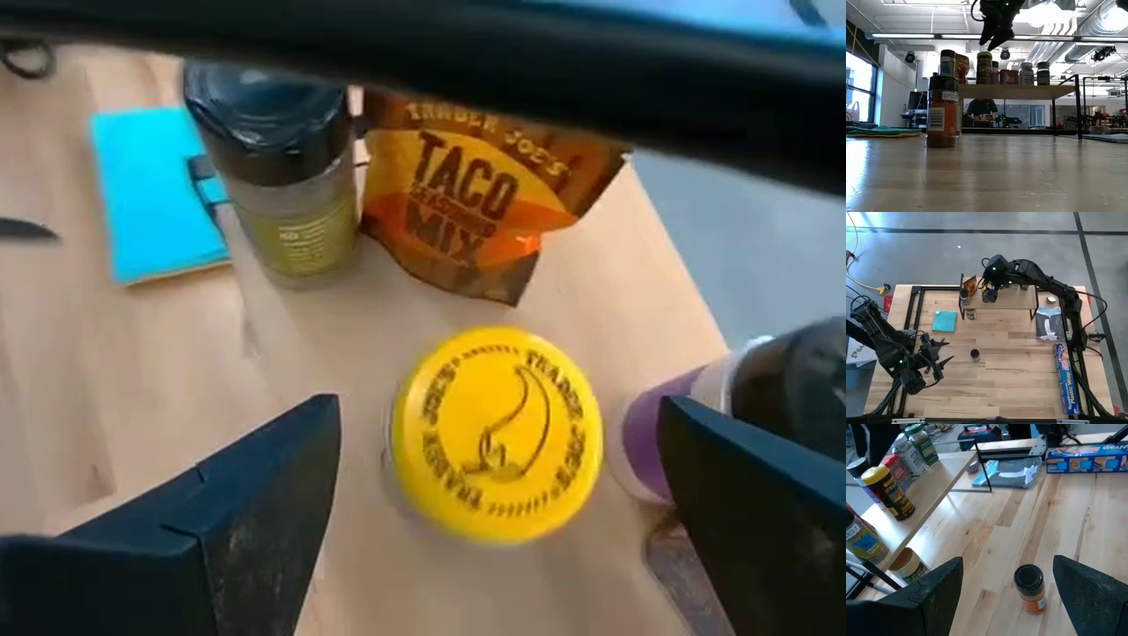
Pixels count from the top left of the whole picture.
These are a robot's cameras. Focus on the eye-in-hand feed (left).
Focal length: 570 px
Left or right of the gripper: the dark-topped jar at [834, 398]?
Confirmed: right.
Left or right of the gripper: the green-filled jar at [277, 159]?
Confirmed: left.
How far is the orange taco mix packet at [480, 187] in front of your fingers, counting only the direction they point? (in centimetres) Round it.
8 cm ahead.
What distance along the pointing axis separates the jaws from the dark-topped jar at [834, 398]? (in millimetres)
24 mm more.
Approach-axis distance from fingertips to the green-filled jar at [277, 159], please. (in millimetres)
The green-filled jar at [277, 159] is 62 mm ahead.
